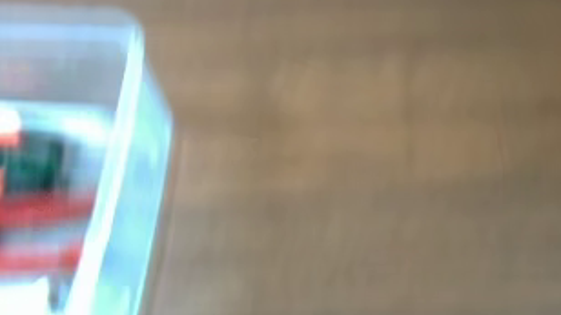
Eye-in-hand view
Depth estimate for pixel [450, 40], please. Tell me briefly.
Approximately 0.429 m.
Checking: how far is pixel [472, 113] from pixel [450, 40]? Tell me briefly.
Around 0.064 m, point to point.
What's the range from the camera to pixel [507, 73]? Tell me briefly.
Looks like 0.411 m.
